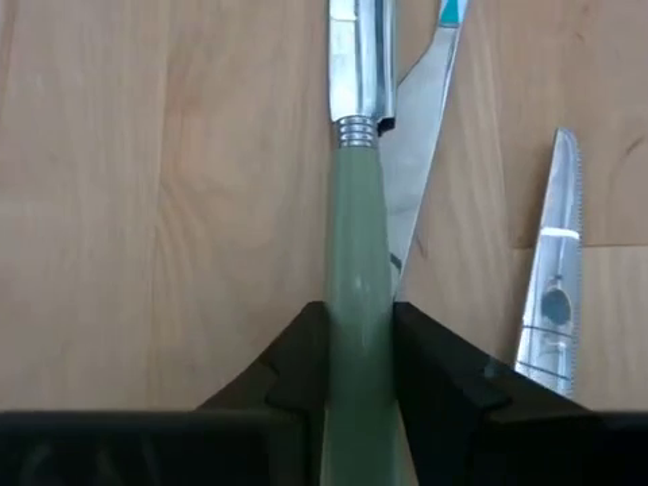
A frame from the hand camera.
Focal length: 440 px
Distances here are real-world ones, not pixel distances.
**Can you measure pixel x=205, y=39 to pixel x=311, y=72?**
Approximately 2.2 centimetres.

**camera to pixel x=570, y=385 distance pls**
About 7.8 centimetres from the camera.

**Camera-to-pixel x=296, y=43 range?**
Pixel x=296, y=43 sits about 8.6 centimetres away.

